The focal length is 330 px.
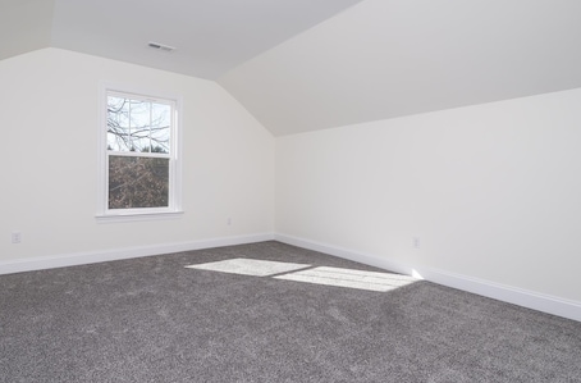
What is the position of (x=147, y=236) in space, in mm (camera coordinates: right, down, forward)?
(-1858, 569, 4169)

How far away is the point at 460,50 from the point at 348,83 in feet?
3.73

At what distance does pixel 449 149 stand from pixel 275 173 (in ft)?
9.04

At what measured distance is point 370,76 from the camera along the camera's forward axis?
3.42m

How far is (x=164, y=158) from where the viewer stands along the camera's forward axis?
4.37 m

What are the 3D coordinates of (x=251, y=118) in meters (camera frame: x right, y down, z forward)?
(-0.64, -1.16, 5.19)

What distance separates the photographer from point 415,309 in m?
2.79

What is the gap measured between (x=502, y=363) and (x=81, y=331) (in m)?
2.54

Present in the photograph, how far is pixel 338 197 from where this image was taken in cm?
453

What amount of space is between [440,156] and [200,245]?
318cm

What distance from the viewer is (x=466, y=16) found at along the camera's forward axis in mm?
2484

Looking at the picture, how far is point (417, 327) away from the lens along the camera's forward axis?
2460 mm

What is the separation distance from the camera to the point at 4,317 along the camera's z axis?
7.31 ft

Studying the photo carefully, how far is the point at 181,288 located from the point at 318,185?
8.08 ft

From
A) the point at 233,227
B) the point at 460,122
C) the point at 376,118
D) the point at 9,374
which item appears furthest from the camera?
the point at 233,227

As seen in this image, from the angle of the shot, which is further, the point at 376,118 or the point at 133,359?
the point at 376,118

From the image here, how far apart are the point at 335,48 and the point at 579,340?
286 cm

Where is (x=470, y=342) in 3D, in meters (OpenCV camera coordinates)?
(1.10, 0.93, 2.28)

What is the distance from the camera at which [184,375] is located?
1.72 m

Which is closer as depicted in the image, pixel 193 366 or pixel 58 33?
pixel 193 366

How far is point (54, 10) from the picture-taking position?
8.49 feet

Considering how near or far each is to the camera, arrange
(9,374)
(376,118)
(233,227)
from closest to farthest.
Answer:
1. (9,374)
2. (376,118)
3. (233,227)

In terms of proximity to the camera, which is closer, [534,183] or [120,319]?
[120,319]
